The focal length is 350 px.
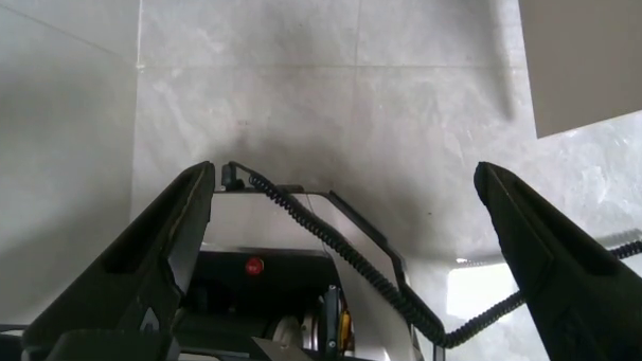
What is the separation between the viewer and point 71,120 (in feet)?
2.456

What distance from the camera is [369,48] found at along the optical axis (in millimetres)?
782

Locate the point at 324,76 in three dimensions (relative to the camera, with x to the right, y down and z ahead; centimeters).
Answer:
(0.9, -24.1, 80.3)

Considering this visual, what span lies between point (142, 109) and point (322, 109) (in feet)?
1.603

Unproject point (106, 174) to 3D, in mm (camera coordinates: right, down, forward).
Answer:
(-532, -16, 853)

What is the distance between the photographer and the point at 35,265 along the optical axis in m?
0.721

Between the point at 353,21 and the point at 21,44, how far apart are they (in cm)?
66.0

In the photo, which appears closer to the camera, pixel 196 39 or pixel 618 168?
pixel 618 168

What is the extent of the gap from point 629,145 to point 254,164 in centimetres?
77.9

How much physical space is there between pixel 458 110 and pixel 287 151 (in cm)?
38.9

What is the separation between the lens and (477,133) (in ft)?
2.375

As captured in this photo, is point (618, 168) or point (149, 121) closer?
point (618, 168)

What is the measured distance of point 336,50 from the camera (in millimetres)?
799

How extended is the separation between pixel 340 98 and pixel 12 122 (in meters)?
0.646

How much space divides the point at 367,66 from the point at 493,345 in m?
0.650

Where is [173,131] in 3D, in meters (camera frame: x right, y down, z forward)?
(-0.380, -0.125, 0.887)

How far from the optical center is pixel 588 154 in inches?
26.76

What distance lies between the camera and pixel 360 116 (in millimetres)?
781

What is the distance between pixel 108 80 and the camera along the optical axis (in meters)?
0.826

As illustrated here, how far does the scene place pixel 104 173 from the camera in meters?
0.846
